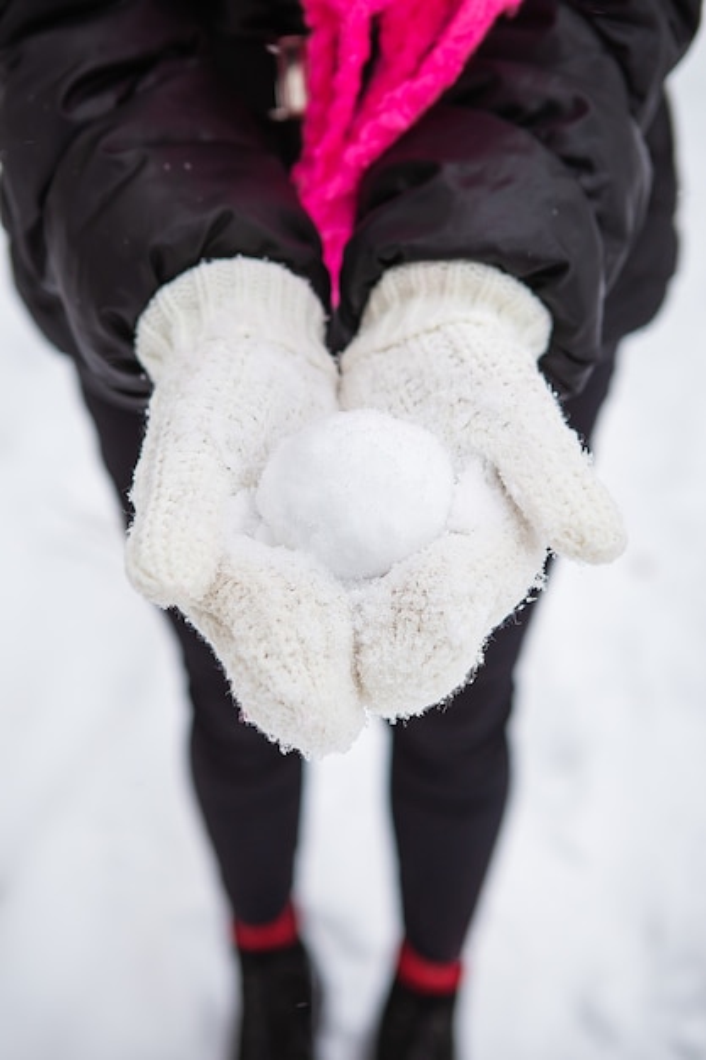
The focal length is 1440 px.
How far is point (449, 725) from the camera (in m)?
0.793
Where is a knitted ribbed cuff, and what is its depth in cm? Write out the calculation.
Location: (231, 312)
Opposite edges: (137, 322), (322, 307)
Size in pixels = √((322 - 137)² + (322 - 307)²) = 186 px
True size ≈ 8.8 cm
Depth = focal length · true size / size in pixels = 1440 · 8.8 / 186 = 68.1 cm
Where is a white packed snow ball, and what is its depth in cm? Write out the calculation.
Location: (358, 491)
Opposite edges: (256, 503), (452, 481)
Size in pixels = √((452 - 256)² + (503 - 481)²) = 197 px
True size ≈ 8.7 cm
Depth = focal length · true size / size in pixels = 1440 · 8.7 / 197 = 63.6 cm
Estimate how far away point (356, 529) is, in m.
0.626
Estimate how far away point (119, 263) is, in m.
0.681
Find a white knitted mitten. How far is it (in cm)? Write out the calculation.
Location: (209, 481)
Opposite edges: (205, 265), (283, 745)
Size in pixels = √((283 - 205)² + (745 - 265)²) = 486 px
True size ≈ 21.0 cm
Depth = focal length · true size / size in pixels = 1440 · 21.0 / 486 = 62.2 cm
